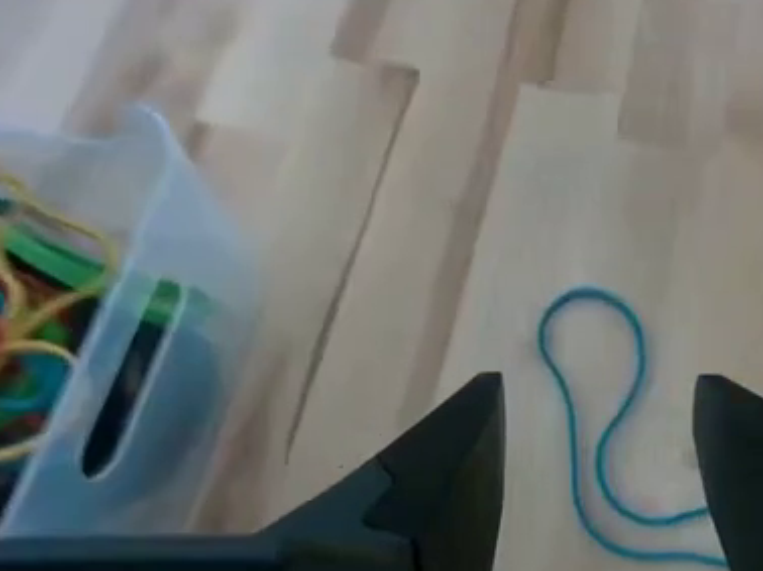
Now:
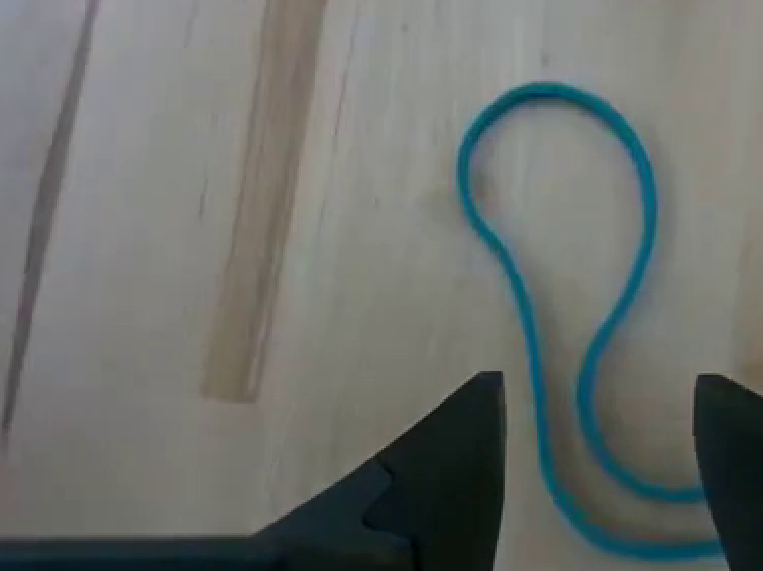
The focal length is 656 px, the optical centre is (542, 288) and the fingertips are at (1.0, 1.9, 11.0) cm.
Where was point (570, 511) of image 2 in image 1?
[592, 531]
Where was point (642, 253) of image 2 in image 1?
[637, 382]
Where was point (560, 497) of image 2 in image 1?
[585, 522]
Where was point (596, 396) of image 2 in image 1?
[607, 462]
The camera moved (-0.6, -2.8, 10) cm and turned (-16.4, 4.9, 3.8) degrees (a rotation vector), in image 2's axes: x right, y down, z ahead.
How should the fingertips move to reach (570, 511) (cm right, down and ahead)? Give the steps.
Match in image 1: (592, 531)
Lens distortion: small
With the camera's turn undone = (592, 531) rotated by (16.4, -4.9, -3.8) degrees = (543, 331)
Disparity in y = 331 − 511 = -180 px
Pixels from centre = 331 − 288 = 43 px
Depth = (focal length × move down − pixels from centre × move ahead) / disparity = (656 × (-2.8) − 43 × 10) / (-180) = (-1836.8 − 430) / (-180) = -2266.8 / (-180) = 12.6 cm
Right of the camera = (x − centre x) × depth / focal length = (570 − 542) × 12.6 / 656 = 0.5 cm
Down from the camera = (y − centre y) × depth / focal length = (511 − 288) × 12.6 / 656 = 4.3 cm
From the fingertips = (right, down, depth) − fingertips = (0.5, 4.3, 12.6) − (1.0, 1.9, 11.0) = (-0.5, 2.4, 1.6) cm
Between the fingers? no
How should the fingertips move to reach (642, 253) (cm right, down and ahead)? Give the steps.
Match in image 1: (637, 382)
Lens distortion: small
With the camera's turn undone = (637, 382) rotated by (16.4, -4.9, -3.8) degrees = (580, 188)
Disparity in y = 188 − 253 = -65 px
Pixels from centre = 188 − 288 = -100 px
Depth = (focal length × move down − pixels from centre × move ahead) / disparity = (656 × (-2.8) − (-100) × 10) / (-65) = (-1836.8 − (-1000)) / (-65) = -836.8 / (-65) = 12.9 cm
Right of the camera = (x − centre x) × depth / focal length = (642 − 542) × 12.9 / 656 = 2.0 cm
Down from the camera = (y − centre y) × depth / focal length = (253 − 288) × 12.9 / 656 = -0.7 cm
From the fingertips = (right, down, depth) − fingertips = (2.0, -0.7, 12.9) − (1.0, 1.9, 11.0) = (1.0, -2.6, 1.9) cm
Between the fingers? no
